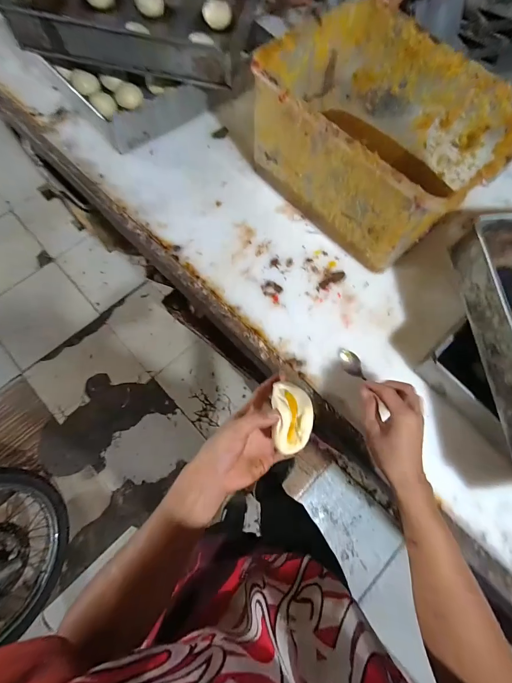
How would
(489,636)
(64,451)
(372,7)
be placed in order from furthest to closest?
(64,451) → (372,7) → (489,636)

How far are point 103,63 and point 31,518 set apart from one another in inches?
54.99

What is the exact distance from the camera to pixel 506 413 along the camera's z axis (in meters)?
0.394

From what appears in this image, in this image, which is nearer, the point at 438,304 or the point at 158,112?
the point at 438,304

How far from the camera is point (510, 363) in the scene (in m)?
0.383

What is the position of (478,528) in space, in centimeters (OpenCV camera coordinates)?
(31.4, 26.2, 43.6)

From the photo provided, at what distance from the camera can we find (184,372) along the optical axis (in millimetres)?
1374

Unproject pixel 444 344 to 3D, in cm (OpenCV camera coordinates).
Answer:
(28.2, 0.3, 45.5)

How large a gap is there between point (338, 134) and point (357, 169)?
0.051 meters

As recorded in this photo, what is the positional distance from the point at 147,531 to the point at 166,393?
105.7 cm

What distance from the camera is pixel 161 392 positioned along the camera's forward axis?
1363 millimetres

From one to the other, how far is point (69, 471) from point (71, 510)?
140 mm

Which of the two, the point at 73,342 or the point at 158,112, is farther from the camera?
the point at 73,342

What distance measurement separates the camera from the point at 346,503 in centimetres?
123.8

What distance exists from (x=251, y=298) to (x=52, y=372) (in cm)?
117.7

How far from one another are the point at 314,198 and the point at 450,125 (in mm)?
277

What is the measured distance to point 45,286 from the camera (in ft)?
4.880

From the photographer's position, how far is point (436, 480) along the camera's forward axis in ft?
1.527

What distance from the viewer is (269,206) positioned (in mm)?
591

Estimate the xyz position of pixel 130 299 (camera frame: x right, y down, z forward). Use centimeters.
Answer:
(-54.0, -18.5, 136.0)

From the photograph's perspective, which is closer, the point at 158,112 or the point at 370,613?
the point at 158,112

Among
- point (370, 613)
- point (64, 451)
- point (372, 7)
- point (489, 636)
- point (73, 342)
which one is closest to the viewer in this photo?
point (489, 636)

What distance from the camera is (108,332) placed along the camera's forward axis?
137.2 cm
